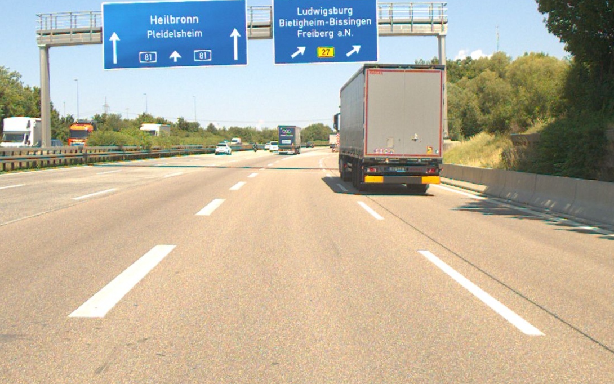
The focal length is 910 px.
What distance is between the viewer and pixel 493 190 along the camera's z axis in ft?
98.1

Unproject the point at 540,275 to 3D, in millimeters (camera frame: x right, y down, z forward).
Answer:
(2846, 963, 11193)

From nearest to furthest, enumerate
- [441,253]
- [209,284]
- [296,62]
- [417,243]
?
[209,284] < [441,253] < [417,243] < [296,62]

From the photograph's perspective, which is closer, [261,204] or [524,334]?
[524,334]

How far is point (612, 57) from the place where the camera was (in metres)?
26.7

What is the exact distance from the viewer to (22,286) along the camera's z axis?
31.8 ft

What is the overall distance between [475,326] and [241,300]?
240 cm

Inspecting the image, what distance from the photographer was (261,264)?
11879mm

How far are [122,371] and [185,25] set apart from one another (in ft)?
168

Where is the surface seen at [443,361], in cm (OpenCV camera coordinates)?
(98, 117, 666)

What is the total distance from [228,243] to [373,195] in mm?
14301

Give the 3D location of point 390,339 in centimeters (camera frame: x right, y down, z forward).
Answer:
(67, 113, 744)

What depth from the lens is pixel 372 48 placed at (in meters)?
56.0

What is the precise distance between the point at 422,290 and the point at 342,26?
47.2 metres

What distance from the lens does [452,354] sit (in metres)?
6.92

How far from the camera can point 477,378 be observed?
244 inches

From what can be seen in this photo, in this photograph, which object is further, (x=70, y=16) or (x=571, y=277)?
(x=70, y=16)

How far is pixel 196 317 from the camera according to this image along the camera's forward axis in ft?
26.8

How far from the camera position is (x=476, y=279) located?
10.8 metres

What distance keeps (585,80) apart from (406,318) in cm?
2111

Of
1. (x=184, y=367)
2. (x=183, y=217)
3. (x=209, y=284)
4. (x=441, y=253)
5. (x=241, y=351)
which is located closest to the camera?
(x=184, y=367)

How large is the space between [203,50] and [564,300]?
48.4 m

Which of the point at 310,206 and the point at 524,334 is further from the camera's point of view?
the point at 310,206
